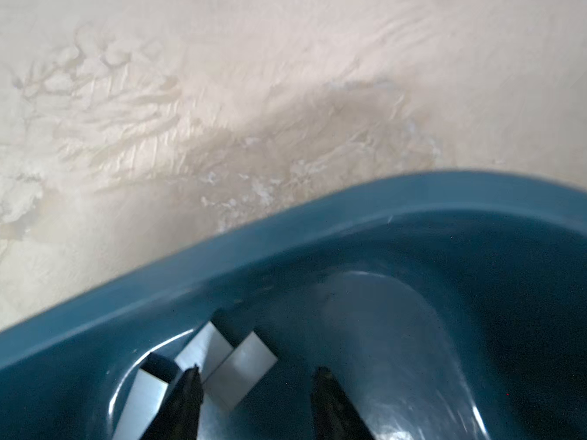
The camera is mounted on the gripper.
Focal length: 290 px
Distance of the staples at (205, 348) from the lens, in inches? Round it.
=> Depth: 4 inches.
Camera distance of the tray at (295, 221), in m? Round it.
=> The tray at (295, 221) sits about 0.04 meters away.
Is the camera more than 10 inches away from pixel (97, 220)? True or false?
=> false
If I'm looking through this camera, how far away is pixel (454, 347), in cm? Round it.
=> Close to 10 centimeters.
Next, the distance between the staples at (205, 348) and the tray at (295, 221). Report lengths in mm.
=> 74 millimeters or so.
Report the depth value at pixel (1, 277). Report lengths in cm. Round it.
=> 11 centimeters.
